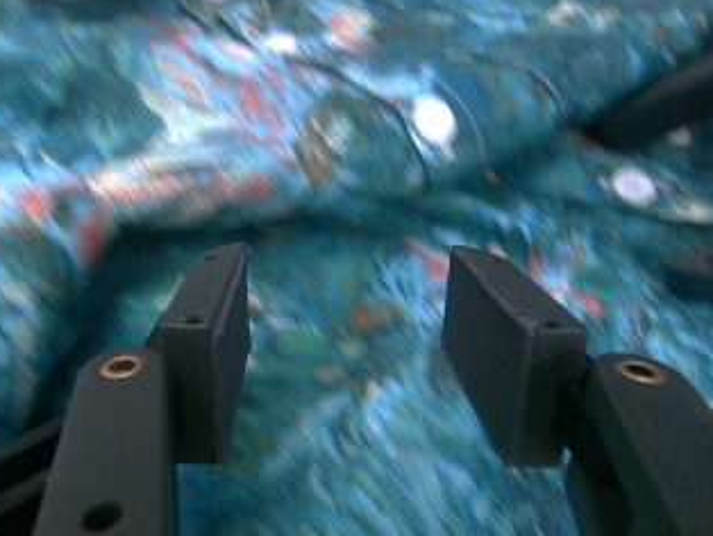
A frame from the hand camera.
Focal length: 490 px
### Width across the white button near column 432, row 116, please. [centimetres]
roughly 1.3cm

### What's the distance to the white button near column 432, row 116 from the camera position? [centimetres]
Roughly 14.8cm from the viewpoint.

